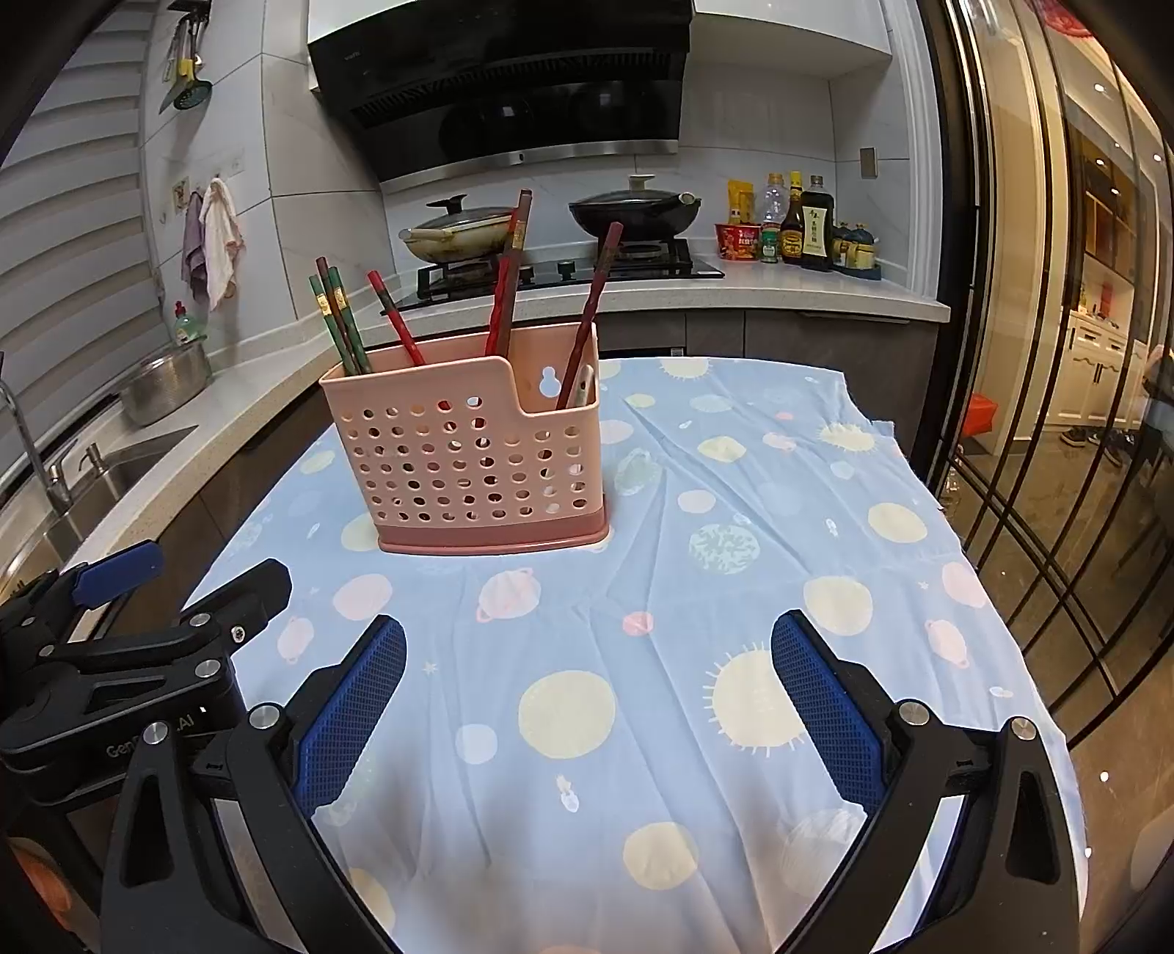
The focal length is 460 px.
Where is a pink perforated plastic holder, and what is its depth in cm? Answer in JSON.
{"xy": [462, 459], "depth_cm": 28.8}
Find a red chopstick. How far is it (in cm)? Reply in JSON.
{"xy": [605, 260], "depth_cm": 28.1}
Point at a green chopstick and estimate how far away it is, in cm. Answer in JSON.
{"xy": [315, 282], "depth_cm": 27.4}
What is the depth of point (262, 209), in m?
0.636
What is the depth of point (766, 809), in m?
0.165
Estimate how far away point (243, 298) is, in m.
0.748
